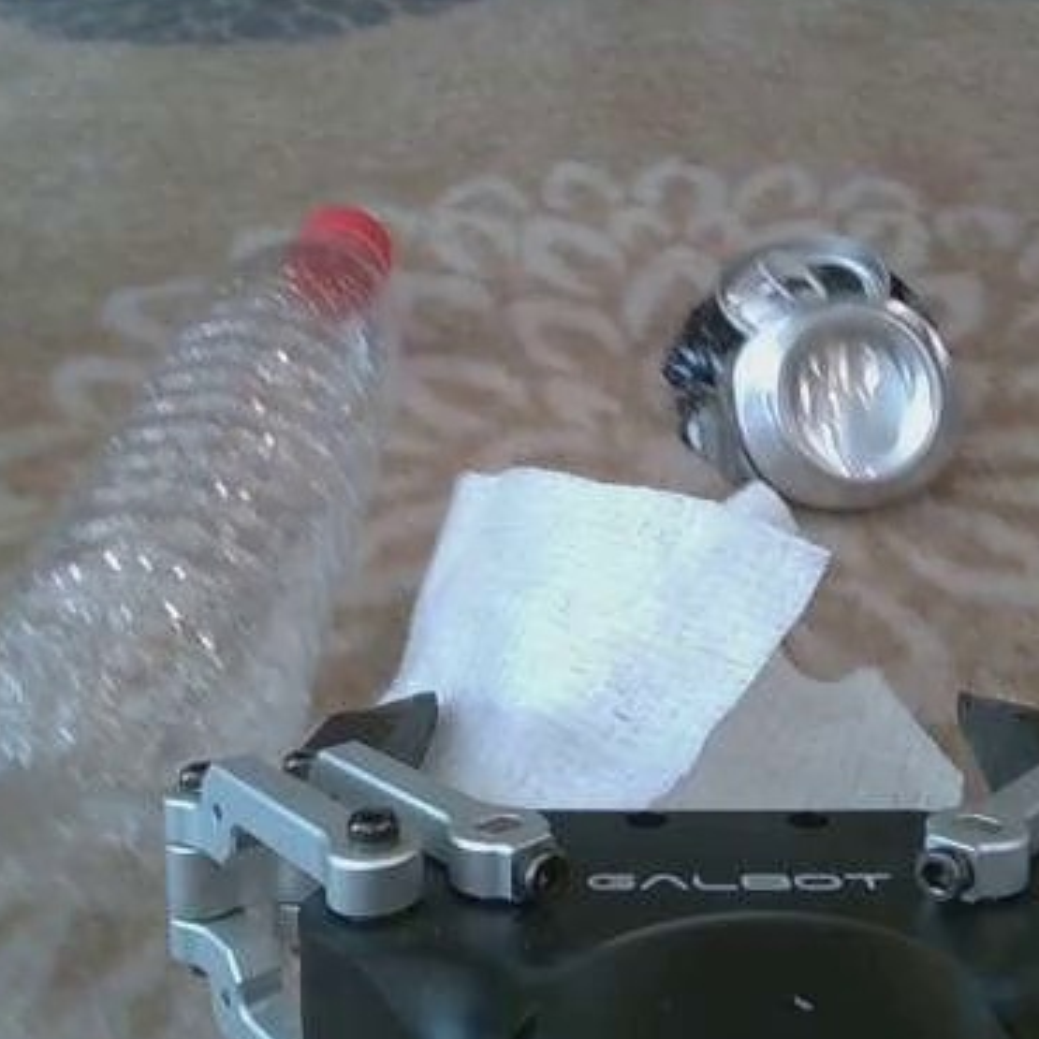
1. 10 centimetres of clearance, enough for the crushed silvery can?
Yes.
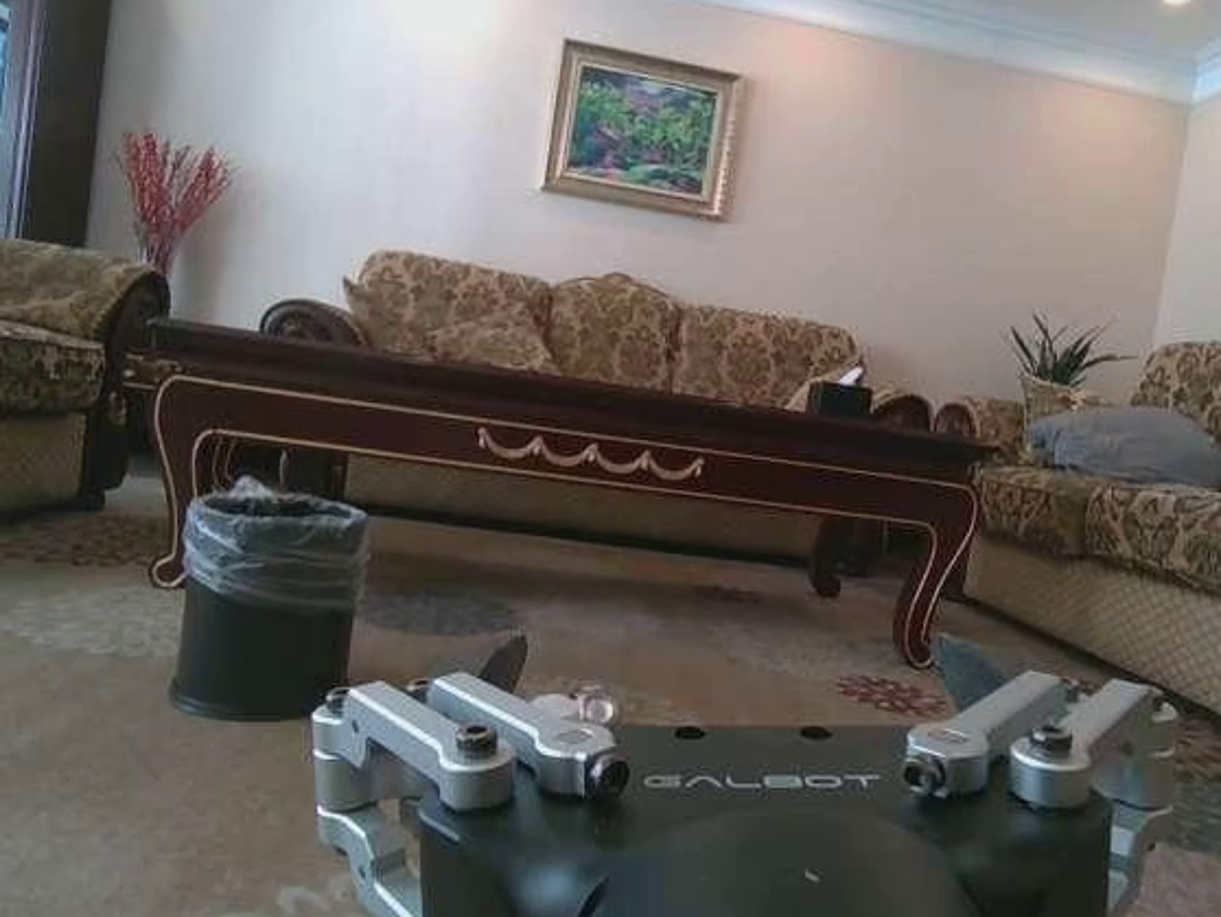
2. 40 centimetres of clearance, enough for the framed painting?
No.
